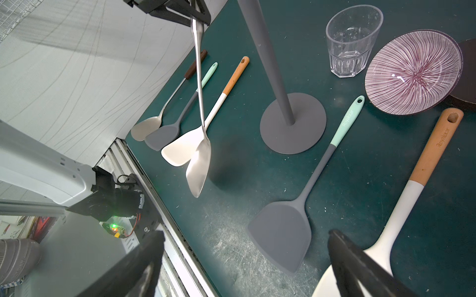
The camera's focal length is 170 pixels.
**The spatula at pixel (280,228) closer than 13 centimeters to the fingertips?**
No.

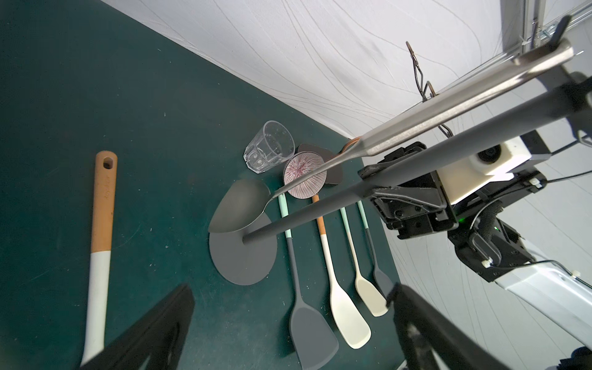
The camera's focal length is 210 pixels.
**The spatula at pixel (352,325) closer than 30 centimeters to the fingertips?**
No.

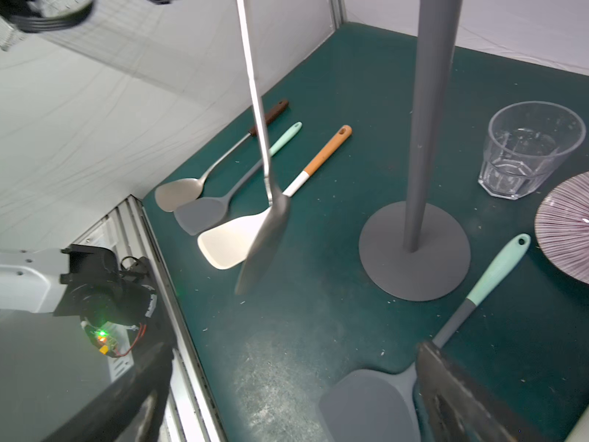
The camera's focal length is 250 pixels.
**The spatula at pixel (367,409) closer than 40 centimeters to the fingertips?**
Yes.

